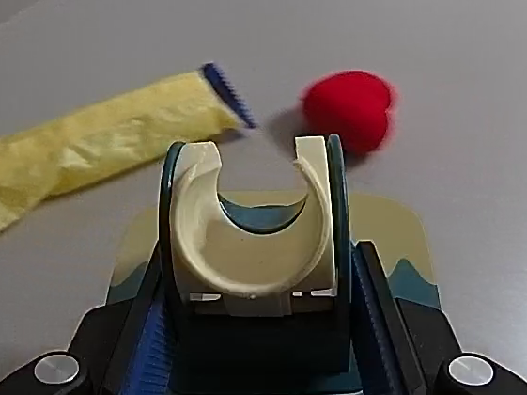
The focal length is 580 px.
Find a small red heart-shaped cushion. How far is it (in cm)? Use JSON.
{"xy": [350, 106], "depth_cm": 26.9}
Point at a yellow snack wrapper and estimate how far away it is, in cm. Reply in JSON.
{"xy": [87, 153], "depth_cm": 23.6}
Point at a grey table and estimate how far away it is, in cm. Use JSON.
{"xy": [501, 97], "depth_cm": 32.6}
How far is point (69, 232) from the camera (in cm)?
22.8
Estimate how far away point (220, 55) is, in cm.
32.6
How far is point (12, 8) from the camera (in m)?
0.335
